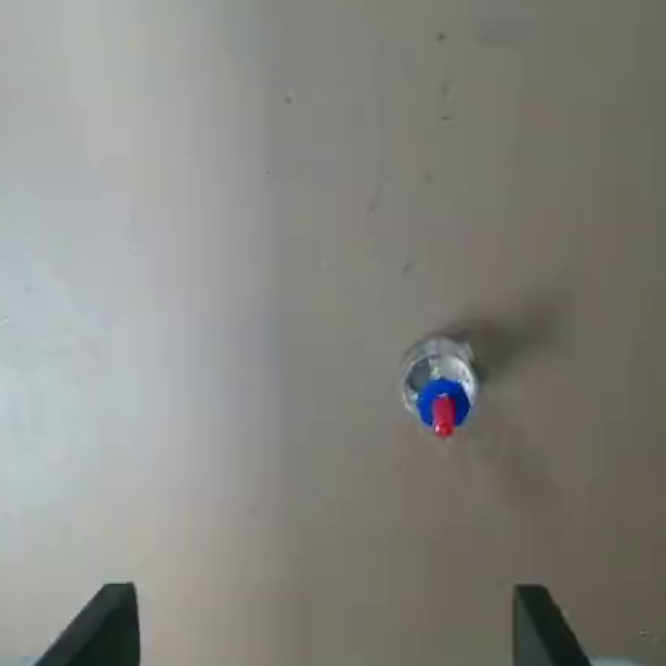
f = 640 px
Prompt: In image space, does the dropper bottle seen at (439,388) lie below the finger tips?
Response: no

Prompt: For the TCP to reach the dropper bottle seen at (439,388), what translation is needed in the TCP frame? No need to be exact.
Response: right: 6 cm, up: 1 cm, forward: 28 cm

